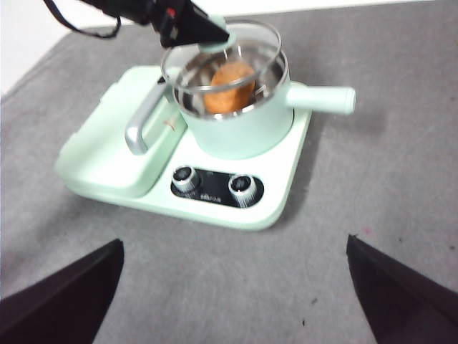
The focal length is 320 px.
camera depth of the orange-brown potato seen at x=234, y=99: 425 mm
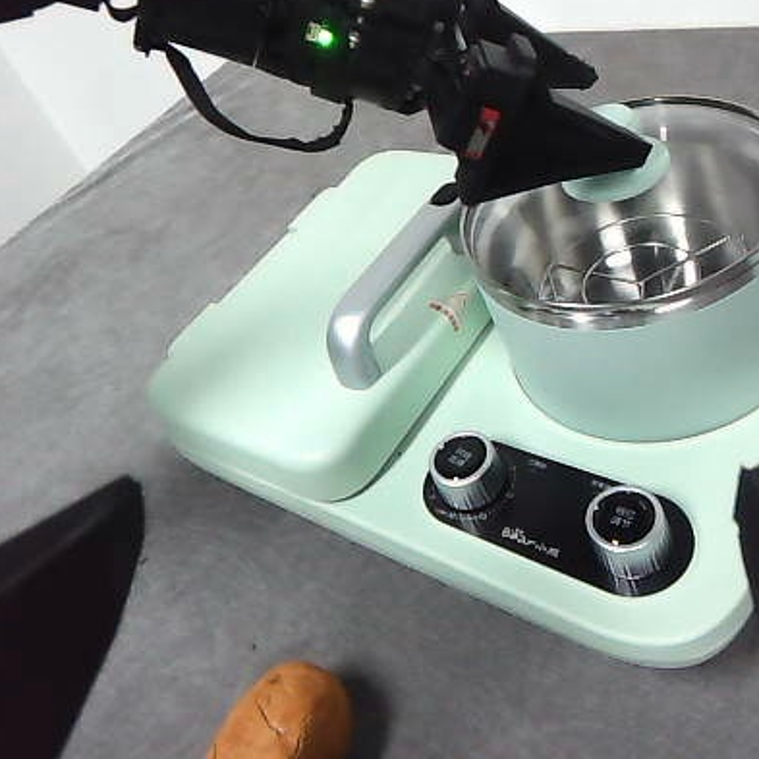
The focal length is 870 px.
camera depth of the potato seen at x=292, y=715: 376 mm
